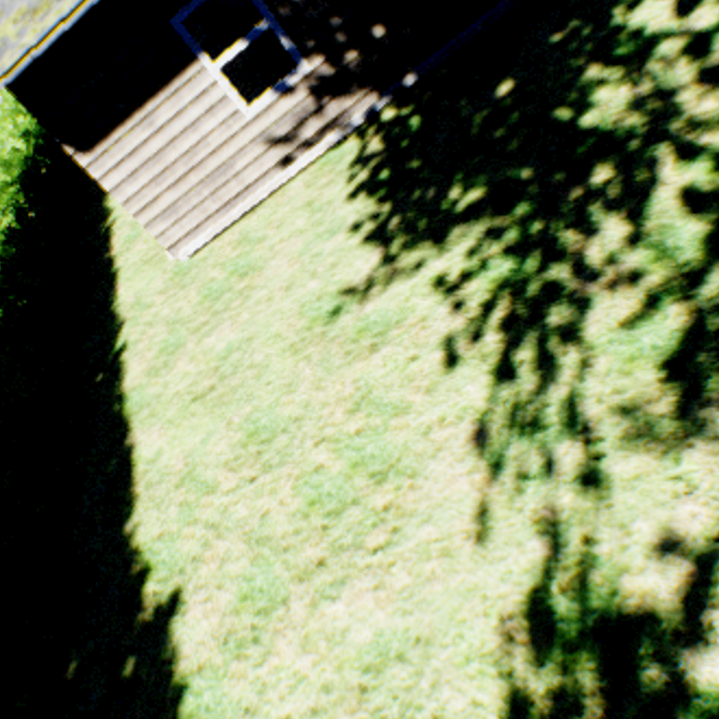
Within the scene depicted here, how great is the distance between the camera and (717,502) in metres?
4.29

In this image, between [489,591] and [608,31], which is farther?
[608,31]

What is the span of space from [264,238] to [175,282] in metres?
1.62

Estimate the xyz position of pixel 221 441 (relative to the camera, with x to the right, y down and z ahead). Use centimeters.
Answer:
(-142, 79, 690)

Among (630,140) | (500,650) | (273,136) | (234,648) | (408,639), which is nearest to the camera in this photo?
(500,650)

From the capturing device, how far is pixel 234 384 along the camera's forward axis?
24.2ft

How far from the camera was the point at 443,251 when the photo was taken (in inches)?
269

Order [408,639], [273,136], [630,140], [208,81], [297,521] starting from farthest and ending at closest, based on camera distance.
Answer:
[273,136] > [208,81] > [630,140] > [297,521] > [408,639]

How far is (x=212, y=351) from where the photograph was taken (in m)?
7.99

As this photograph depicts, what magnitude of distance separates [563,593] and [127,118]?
23.8 ft

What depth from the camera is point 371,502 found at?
5493 mm

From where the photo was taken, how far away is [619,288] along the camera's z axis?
550cm

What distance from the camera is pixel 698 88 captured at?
6.35 metres

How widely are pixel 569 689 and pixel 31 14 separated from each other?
7565 millimetres

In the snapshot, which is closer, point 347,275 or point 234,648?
point 234,648

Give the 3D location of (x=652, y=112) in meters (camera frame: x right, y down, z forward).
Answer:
(2.50, -2.21, 6.47)

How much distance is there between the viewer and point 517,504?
488 cm

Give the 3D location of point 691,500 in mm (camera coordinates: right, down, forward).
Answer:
(1799, 754, 4361)

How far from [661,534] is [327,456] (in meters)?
2.57

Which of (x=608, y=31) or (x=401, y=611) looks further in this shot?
(x=608, y=31)

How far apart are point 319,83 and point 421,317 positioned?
4161 millimetres

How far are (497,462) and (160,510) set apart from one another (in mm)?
3403

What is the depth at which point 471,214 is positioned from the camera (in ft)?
22.8
